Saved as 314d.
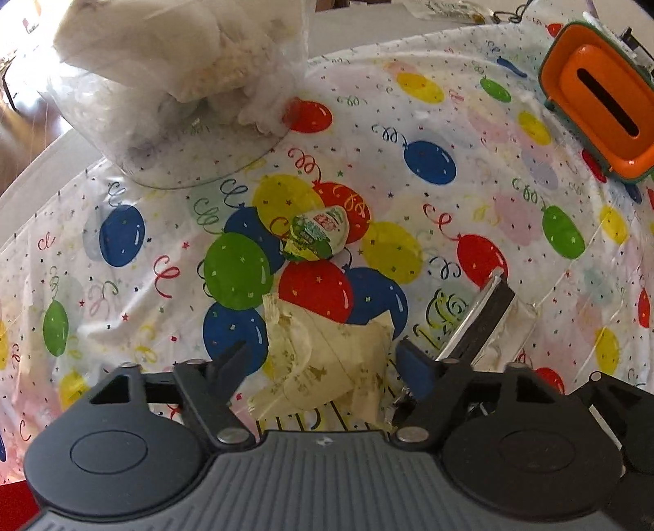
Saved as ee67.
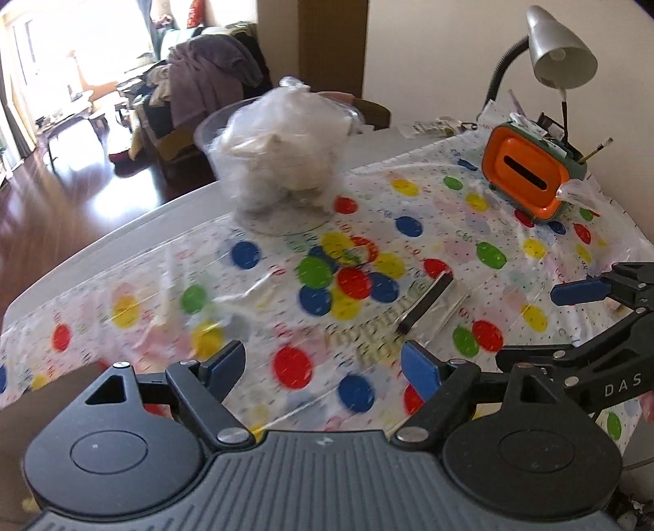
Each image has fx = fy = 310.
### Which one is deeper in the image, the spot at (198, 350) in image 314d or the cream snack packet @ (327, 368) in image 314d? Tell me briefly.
The spot at (198, 350) in image 314d is the farther one.

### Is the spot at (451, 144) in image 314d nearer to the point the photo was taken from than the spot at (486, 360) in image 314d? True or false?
False.

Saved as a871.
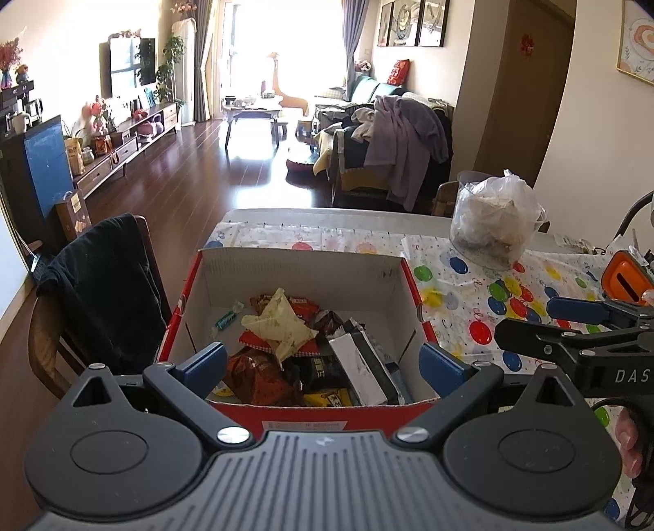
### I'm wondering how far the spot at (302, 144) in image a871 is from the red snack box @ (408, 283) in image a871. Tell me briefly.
Close to 3.089 metres.

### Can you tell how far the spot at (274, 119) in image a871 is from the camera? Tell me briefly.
Depth: 3.124 metres.

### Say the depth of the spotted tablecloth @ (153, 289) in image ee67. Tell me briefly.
The depth is 0.380 metres.

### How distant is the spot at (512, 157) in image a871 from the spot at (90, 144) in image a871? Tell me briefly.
Somewhere around 3.691 metres.

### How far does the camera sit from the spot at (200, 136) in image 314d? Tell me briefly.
Estimated at 0.211 metres.

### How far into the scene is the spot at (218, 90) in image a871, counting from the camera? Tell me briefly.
It's roughly 3.856 metres from the lens.

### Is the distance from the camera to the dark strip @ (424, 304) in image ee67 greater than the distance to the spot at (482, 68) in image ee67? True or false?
False.

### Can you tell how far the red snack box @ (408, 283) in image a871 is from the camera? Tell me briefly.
That's 0.378 metres.

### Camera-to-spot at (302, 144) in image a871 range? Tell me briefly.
Close to 3.115 metres.

